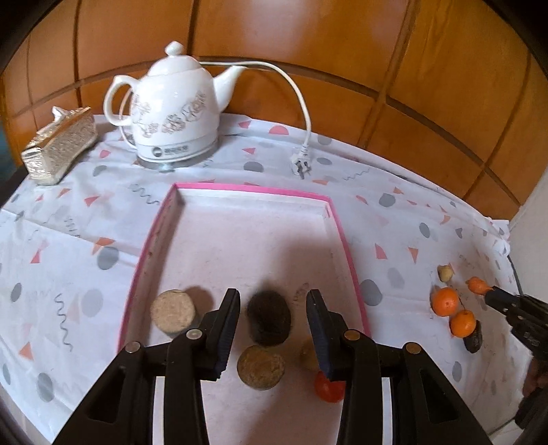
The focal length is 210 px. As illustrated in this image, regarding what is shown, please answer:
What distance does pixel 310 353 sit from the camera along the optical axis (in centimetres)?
14.2

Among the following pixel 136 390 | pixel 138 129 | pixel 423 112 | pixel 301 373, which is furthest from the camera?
pixel 423 112

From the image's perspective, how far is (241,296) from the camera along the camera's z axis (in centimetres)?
18.0

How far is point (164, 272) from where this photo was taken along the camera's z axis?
0.179 m

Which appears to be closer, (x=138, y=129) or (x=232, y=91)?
(x=138, y=129)

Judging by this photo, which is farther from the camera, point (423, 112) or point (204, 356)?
point (423, 112)

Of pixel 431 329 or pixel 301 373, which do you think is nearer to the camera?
pixel 301 373

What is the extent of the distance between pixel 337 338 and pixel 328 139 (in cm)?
38.8

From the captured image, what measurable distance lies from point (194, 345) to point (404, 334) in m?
0.215

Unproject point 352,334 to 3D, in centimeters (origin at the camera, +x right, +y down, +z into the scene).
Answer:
(3.3, 4.0, 7.6)

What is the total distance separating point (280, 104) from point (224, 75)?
13.8cm

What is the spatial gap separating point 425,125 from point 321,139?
251mm

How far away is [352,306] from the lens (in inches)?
6.85

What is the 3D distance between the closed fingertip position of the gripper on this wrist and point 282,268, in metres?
0.075

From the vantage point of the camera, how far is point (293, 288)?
7.60 inches

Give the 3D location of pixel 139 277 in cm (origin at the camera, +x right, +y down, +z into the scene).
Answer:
(-11.0, 3.2, 14.7)

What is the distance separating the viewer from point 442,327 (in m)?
0.192

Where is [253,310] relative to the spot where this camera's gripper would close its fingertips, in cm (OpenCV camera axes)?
(-1.5, 2.3, 3.1)

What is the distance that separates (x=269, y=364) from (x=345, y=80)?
1.444 ft

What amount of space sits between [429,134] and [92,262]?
2.059ft

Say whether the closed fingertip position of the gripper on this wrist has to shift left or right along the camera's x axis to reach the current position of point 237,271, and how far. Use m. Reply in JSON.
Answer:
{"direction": "left", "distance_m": 0.033}

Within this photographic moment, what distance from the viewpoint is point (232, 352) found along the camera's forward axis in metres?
0.147

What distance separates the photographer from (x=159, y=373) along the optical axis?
2.48 inches

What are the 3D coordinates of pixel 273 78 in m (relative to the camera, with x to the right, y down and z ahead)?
(0.002, -0.297, 0.310)

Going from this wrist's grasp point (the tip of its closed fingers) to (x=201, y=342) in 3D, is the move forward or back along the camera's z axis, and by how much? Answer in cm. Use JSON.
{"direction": "back", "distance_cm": 5.8}

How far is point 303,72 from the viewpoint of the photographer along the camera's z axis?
295mm

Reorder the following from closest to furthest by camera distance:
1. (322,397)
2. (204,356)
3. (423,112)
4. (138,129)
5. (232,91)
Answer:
(204,356) → (322,397) → (138,129) → (232,91) → (423,112)
